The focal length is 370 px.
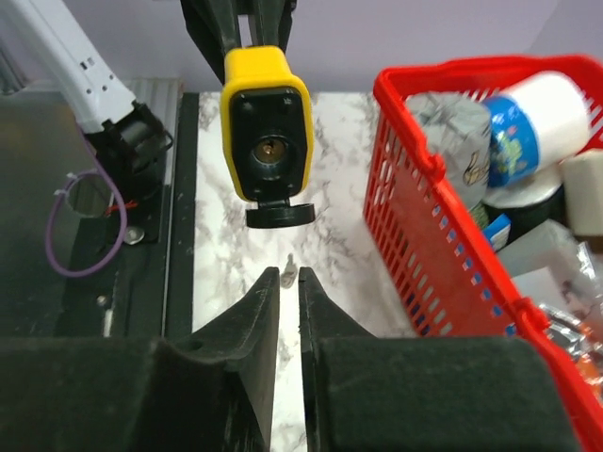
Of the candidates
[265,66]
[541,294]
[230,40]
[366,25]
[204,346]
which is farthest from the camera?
[366,25]

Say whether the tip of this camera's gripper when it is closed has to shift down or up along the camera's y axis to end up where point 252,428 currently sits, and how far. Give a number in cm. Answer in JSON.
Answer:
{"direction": "down", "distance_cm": 2.3}

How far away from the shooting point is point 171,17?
0.647 meters

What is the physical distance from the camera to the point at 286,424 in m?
0.416

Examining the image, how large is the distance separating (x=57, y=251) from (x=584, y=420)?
1.930 feet

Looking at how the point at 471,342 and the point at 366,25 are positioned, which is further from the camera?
the point at 366,25

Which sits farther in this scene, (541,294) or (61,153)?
(61,153)

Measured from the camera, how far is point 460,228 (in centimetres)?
30.8

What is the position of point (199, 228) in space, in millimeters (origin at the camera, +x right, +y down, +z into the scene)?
(-156, 1, 552)

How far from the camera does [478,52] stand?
78.9cm

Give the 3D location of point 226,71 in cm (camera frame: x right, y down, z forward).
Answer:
(-2.6, -5.3, 12.5)

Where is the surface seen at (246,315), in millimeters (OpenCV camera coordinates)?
(-15, 23, 96)

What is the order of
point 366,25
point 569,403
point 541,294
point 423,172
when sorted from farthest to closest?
1. point 366,25
2. point 541,294
3. point 423,172
4. point 569,403

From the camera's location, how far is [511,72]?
462 millimetres

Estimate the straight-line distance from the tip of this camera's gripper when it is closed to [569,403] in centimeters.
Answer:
21.7

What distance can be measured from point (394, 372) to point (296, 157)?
0.102 meters

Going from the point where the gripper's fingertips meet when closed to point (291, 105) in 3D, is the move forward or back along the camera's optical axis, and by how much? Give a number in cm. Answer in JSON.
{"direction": "back", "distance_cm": 3.4}

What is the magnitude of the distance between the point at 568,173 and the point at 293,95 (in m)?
0.434

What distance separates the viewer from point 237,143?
12.0 centimetres

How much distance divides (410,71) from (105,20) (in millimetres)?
546

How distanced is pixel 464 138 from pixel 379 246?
0.214m

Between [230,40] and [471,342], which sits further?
[230,40]

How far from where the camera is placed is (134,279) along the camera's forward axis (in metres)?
0.495

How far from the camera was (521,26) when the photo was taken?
2.476 ft

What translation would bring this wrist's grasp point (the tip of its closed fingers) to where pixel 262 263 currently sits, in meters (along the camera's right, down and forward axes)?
(-0.053, 0.031, 0.382)

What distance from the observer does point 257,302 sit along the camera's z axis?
10.7 cm

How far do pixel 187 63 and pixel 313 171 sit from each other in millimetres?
345
